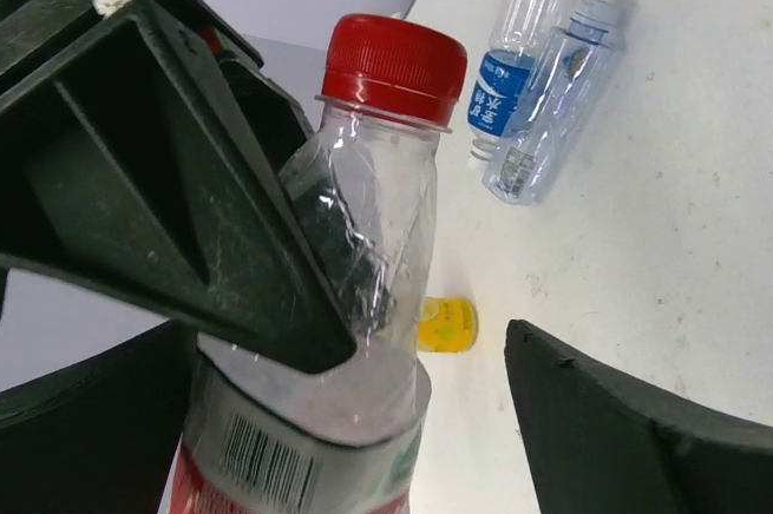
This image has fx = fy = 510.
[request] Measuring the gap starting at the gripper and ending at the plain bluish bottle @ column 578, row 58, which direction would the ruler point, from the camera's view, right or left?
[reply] Right
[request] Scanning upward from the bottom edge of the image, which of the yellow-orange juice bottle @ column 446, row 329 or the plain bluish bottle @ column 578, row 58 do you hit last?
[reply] The plain bluish bottle
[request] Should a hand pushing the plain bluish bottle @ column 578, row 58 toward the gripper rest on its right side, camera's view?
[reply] Yes
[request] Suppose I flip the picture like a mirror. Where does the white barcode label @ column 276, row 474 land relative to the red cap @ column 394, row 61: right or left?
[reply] Right
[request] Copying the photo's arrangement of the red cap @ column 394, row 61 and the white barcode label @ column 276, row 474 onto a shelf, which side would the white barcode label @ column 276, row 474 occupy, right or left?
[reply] Left
